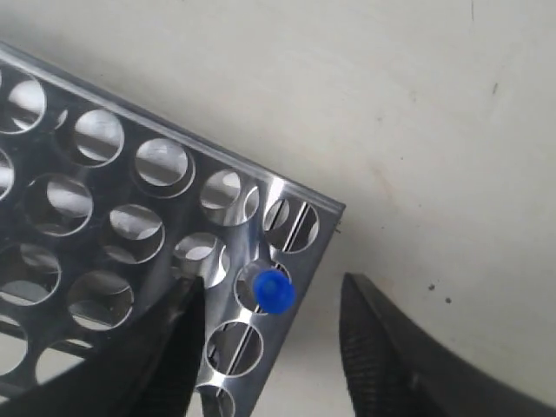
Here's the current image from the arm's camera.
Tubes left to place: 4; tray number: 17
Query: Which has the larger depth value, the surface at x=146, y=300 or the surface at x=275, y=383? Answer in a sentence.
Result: That would be the surface at x=275, y=383.
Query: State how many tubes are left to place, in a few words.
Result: 4 tubes
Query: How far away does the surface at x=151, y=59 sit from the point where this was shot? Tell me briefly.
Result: Close to 22.6 centimeters.
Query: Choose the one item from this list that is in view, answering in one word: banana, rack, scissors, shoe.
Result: rack
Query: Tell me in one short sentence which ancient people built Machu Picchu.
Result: The Inca built Machu Picchu.
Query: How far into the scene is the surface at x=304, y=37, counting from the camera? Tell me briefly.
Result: Looks like 24.3 centimeters.
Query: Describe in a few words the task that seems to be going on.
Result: handling a tube in a rack
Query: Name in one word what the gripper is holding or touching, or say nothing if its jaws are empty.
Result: nothing
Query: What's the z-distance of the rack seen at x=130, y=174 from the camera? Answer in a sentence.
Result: I'd say 14.9 centimeters.
